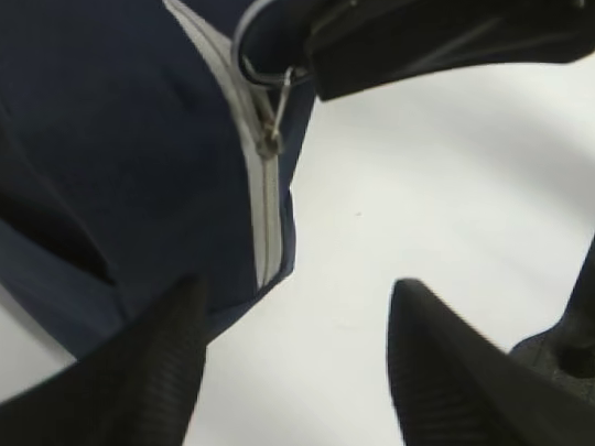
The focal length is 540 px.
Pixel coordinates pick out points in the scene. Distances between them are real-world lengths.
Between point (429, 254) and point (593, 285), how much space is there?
92.0cm

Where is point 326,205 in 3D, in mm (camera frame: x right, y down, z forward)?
(22, -13, 404)

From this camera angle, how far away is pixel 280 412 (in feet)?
1.080

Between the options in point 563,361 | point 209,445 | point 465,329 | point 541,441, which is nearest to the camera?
point 541,441

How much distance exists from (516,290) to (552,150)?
0.509ft

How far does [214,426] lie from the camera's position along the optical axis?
0.317m

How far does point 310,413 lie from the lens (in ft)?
1.093

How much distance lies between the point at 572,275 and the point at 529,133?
0.452ft

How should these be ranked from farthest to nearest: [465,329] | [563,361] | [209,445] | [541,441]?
1. [563,361]
2. [209,445]
3. [465,329]
4. [541,441]

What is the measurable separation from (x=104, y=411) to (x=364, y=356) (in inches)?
11.96

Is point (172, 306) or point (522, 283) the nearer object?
point (172, 306)

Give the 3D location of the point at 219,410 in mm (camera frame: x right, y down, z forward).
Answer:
(-45, 108, 321)

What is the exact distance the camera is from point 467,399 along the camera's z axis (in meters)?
0.078

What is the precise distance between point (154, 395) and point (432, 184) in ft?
1.247

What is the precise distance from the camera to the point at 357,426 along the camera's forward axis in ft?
1.104

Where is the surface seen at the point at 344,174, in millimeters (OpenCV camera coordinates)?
(36, -38, 420)

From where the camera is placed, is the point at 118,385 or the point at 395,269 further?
the point at 395,269

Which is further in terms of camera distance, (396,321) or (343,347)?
(343,347)

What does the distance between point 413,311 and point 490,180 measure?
379mm

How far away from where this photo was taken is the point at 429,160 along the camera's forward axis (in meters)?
0.446

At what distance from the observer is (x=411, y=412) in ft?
0.347

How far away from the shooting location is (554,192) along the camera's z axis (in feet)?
1.519

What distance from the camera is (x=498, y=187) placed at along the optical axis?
0.450m
